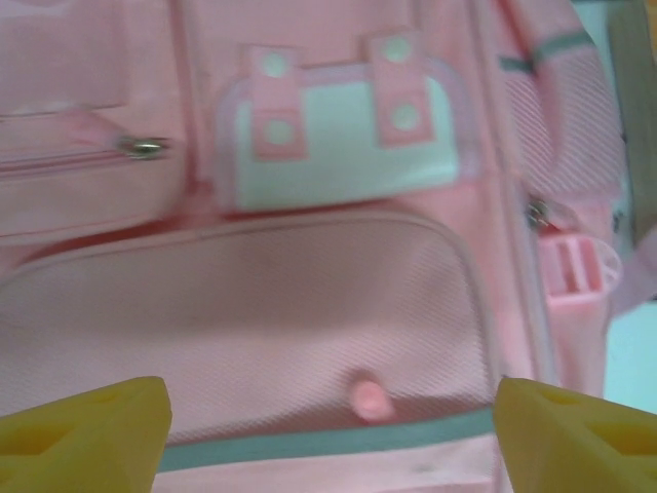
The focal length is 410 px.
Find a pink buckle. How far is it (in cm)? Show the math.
Location: (400, 84)
Endpoints: (391, 35), (408, 144)
Span in pixels = √((408 − 391)² + (144 − 35)²) = 110 px
Actual span ≈ 5.3 cm
Distance from the camera = focal length × actual span / span in pixels = 410 × 5.3 / 110 = 19.8 cm
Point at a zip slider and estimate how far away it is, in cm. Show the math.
Location: (87, 127)
Endpoints: (60, 118), (163, 152)
Span in pixels = √((163 − 60)² + (152 − 118)²) = 108 px
Actual span ≈ 4.8 cm
Distance from the camera = focal length × actual span / span in pixels = 410 × 4.8 / 108 = 18.2 cm
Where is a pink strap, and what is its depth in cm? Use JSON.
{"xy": [638, 288], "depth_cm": 22.1}
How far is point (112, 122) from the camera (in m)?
0.181
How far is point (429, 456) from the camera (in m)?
0.155
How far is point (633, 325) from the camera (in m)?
0.230
